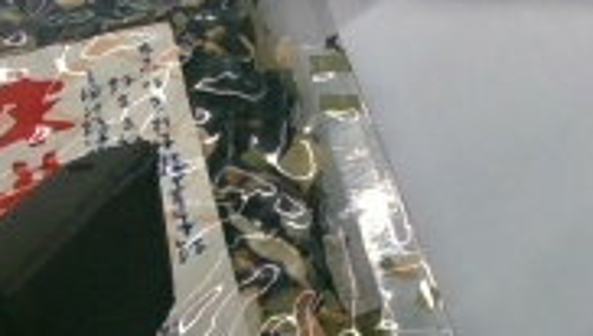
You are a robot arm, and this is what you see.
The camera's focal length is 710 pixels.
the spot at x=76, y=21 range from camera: 18.8 cm
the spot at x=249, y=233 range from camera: 14.7 cm
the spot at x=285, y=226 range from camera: 14.8 cm
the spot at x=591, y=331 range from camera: 13.8 cm
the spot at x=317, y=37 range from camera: 17.7 cm
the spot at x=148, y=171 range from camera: 10.0 cm
